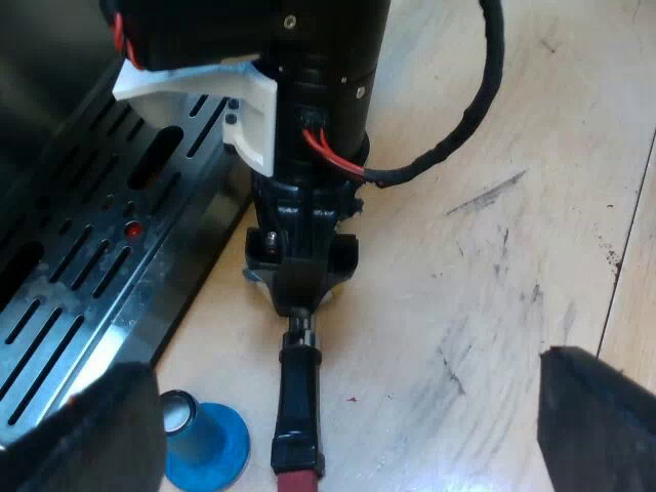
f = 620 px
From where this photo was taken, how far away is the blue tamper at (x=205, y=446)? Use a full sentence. The blue tamper at (x=205, y=446) sits 32 centimeters from the camera.
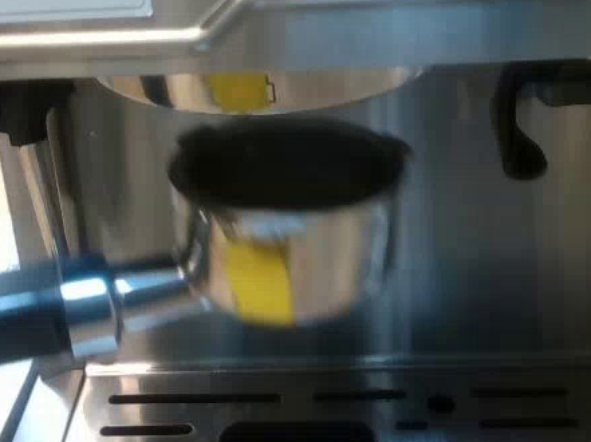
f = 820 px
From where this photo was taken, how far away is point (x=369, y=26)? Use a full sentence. Point (x=369, y=26) sits 15 centimeters from the camera.
